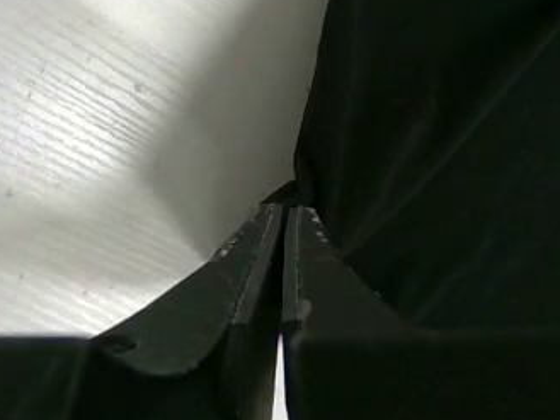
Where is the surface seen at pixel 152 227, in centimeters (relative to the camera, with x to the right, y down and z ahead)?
(-4.1, 0.5, 21.7)

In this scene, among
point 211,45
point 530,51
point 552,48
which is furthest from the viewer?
point 552,48

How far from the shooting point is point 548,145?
331mm

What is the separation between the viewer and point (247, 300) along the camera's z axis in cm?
9.2

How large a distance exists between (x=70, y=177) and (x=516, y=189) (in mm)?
211

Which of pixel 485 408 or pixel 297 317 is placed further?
pixel 297 317

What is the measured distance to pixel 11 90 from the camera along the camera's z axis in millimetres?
190

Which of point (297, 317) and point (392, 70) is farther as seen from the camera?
point (392, 70)

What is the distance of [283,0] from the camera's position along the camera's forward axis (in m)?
0.240

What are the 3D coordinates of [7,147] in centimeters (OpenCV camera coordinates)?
(-7.8, -1.8, 19.1)

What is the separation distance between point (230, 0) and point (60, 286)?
0.361 ft

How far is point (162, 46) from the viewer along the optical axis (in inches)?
8.45

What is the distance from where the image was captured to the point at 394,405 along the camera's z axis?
0.032 m

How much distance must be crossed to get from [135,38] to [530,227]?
0.214 m

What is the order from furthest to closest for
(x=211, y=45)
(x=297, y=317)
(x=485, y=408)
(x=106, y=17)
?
(x=211, y=45) → (x=106, y=17) → (x=297, y=317) → (x=485, y=408)

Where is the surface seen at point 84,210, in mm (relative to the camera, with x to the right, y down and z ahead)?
(-59, 0, 205)

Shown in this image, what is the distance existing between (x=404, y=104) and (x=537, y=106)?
98 mm

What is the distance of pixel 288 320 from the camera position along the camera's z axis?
0.278 feet

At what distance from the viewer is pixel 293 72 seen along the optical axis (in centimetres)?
24.4

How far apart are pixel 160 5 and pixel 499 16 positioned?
0.166 metres

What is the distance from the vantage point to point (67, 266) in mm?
203

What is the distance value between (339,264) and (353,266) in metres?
0.156

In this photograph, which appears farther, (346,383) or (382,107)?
(382,107)
